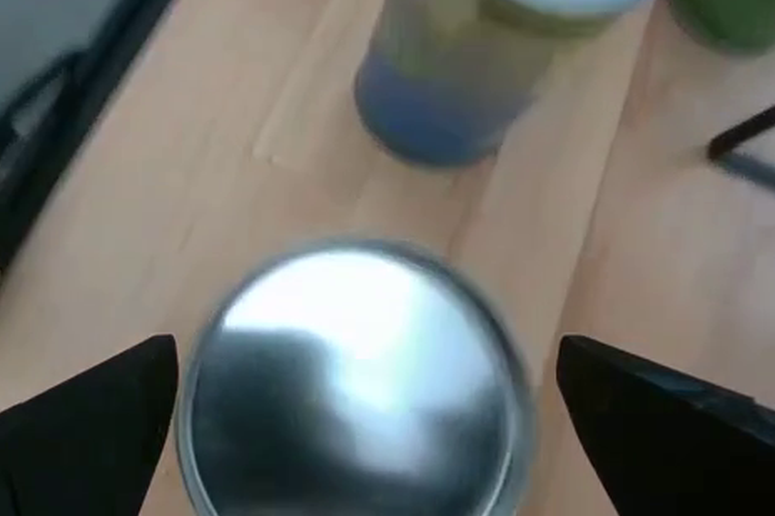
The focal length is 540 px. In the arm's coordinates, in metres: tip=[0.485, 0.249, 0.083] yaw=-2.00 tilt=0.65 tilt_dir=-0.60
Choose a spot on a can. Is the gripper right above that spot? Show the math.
Can: at (483, 15)
Spot straight below the gripper: (376, 354)
Error right in the picture ≈ 0.031 m
Error up in the picture ≈ 0.087 m
Picture right, in the arm's axes = (cos(yaw), sin(yaw)) = (cos(-2.00), sin(-2.00)) = (-0.416, -0.909)
Picture up, in the arm's axes = (-sin(yaw), cos(yaw)) = (0.909, -0.416)
Move = error right · picture right + error up · picture up = 0.031 · (-0.416, -0.909) + 0.087 · (0.909, -0.416) = (0.066, -0.064) m
New position = tip + move = (0.485, 0.249) + (0.066, -0.064) = (0.551, 0.185) m
Length of the move = √(0.066² + (-0.064)²) = 0.092 m
Lined up (within 0.02 m)? 0.092 ≥ 0.02, so no
